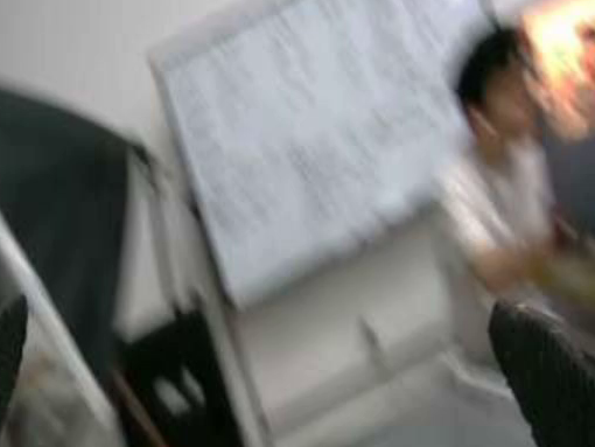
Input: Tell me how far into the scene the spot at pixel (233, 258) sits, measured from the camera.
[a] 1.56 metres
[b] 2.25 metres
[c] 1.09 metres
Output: [b]
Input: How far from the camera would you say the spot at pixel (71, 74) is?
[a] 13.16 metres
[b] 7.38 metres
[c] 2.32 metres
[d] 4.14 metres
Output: [c]
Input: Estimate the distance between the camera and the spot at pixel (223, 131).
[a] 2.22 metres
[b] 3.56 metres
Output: [a]
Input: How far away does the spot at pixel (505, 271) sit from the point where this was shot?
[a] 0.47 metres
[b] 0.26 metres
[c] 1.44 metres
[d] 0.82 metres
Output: [c]
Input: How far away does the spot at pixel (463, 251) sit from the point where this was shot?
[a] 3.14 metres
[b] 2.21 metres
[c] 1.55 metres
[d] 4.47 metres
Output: [c]
